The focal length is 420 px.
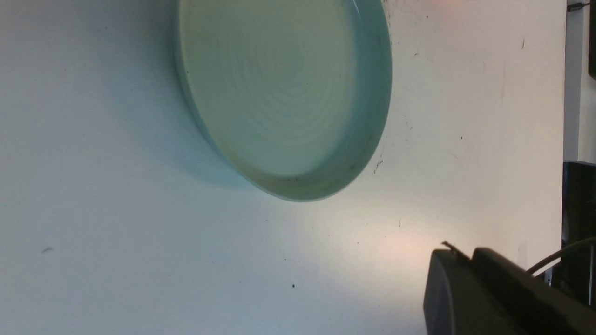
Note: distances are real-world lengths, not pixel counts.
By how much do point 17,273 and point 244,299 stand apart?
4.91 inches

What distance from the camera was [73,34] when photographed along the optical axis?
185mm

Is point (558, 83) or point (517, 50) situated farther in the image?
point (558, 83)

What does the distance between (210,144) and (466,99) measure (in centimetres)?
36.0

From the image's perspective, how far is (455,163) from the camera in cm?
47.0

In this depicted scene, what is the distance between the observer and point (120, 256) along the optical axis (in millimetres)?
204

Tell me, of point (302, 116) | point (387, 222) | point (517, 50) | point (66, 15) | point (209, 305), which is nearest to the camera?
point (66, 15)

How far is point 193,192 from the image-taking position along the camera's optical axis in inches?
9.11

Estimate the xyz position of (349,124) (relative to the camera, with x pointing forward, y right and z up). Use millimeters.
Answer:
(324, 38, 37)

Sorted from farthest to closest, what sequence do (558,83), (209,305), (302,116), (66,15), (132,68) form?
(558,83) > (302,116) > (209,305) > (132,68) > (66,15)

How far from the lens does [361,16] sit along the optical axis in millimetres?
319

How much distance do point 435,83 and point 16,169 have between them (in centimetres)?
37.2

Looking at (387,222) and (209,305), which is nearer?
(209,305)

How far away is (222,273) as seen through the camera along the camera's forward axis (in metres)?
0.248

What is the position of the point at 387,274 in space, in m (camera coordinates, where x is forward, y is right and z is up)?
(0.378, 0.078, -0.091)

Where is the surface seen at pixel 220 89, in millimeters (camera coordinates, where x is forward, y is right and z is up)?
(240, -45, 48)

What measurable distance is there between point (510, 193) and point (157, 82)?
1.781ft

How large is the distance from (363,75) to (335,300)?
0.177 metres

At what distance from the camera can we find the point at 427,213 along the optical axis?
428mm

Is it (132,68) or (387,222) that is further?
(387,222)

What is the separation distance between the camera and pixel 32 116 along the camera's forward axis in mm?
175

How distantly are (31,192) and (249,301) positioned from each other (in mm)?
139

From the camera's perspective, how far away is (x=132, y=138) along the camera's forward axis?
0.674 feet
